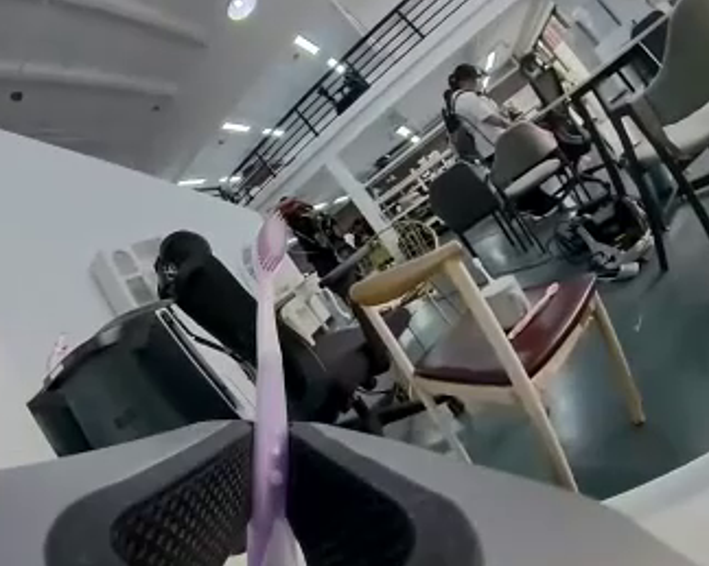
Guess how far pixel (x=237, y=335) is from the lens. Answer in m. Round it.

1.0 meters from the camera.

What's the range from the camera to pixel (x=40, y=274), in m? Round it.

Depth: 1.8 meters.

How much extra depth does pixel (x=294, y=149) have over pixel (x=451, y=529), in m? Round it.

Close to 6.1 meters.

Camera distance of pixel (x=132, y=3), in m? Round it.

That's 3.4 meters.

How far away does pixel (x=208, y=62) sit from the point where this was shot, in m? Round it.

Roughly 5.2 meters.

Report the depth value at pixel (x=224, y=60). Answer in m. Round it.

Pixel (x=224, y=60) sits about 5.2 meters away.

Determine the distance from pixel (x=132, y=3) to pixel (x=294, y=149). Answer in m. Round it.

Roughly 3.9 meters in a straight line.

